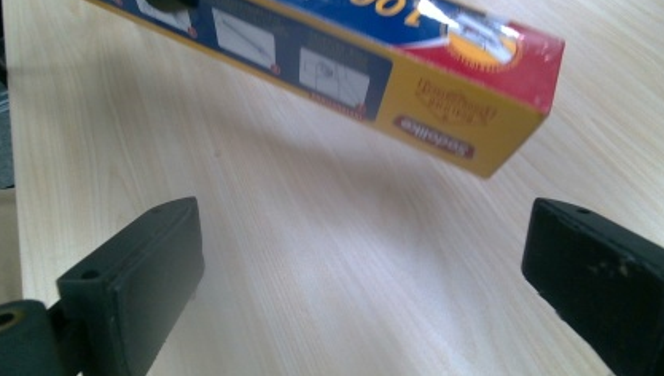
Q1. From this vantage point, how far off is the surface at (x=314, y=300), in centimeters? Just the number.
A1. 21.4

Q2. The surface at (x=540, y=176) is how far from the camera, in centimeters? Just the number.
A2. 24.5

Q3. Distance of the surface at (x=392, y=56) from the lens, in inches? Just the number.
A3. 6.1

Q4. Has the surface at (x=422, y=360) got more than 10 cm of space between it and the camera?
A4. Yes

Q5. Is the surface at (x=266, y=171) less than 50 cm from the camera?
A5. Yes

